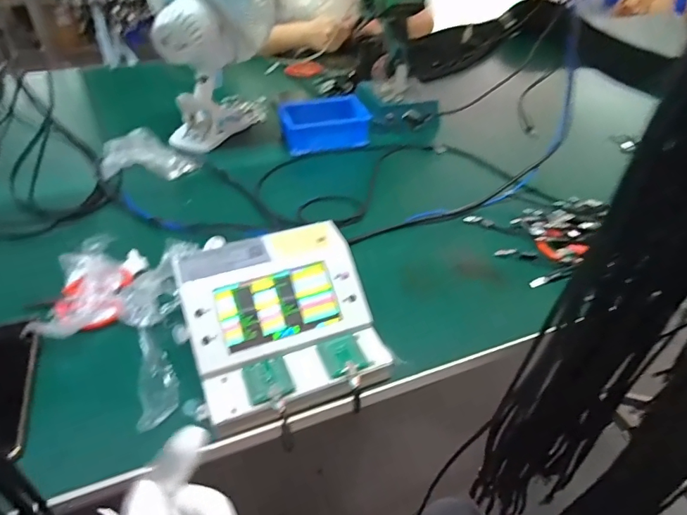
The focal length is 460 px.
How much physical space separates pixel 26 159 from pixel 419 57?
0.895 meters

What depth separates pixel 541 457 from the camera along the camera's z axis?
61.9 centimetres

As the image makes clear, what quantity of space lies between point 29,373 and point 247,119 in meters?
0.580

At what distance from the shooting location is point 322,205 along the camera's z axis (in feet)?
2.191

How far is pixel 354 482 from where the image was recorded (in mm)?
1069

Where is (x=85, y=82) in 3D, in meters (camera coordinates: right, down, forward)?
(-0.534, -0.362, 0.955)

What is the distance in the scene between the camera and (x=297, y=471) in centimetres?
106.6

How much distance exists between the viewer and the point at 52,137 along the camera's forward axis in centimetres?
79.4

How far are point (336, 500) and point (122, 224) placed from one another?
795 millimetres

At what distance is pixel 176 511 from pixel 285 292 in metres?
0.217

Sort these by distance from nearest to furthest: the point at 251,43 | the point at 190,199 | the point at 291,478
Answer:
the point at 190,199, the point at 251,43, the point at 291,478

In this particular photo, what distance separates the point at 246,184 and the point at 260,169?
0.171ft

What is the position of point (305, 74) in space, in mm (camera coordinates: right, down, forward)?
(-88, -425, 1077)

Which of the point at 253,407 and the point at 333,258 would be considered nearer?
the point at 253,407

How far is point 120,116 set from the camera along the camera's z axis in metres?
0.875

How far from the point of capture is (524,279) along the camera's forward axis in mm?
569

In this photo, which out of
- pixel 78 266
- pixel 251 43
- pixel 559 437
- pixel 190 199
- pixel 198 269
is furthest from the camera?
pixel 251 43

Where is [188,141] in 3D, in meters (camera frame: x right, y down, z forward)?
(-0.262, -0.195, 0.779)

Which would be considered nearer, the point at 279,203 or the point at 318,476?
the point at 279,203

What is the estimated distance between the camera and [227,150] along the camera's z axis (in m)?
0.792

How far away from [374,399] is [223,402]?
0.141m

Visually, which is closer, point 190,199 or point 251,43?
point 190,199

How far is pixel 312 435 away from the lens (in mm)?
1097
